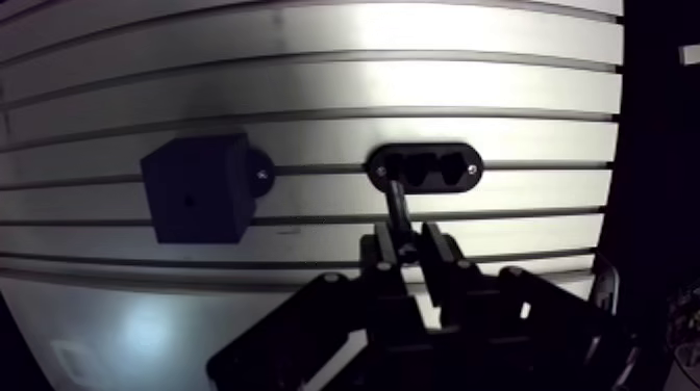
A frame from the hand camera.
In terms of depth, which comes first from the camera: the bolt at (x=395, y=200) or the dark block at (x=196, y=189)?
bolt
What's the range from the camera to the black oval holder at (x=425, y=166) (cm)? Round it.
33
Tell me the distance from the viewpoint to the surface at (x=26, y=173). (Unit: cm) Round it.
37
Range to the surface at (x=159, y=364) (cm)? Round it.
45
